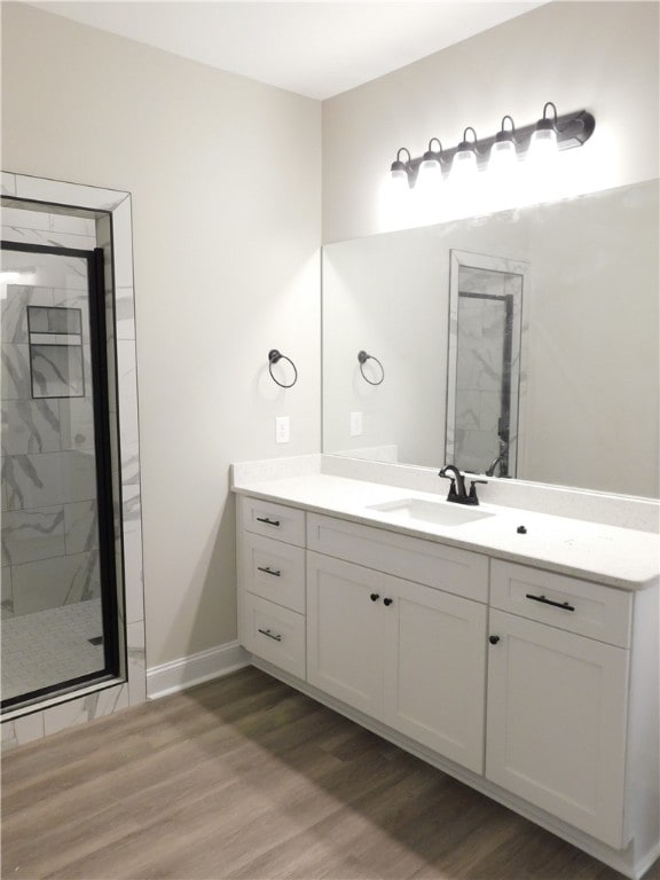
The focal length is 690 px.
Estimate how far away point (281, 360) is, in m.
3.174
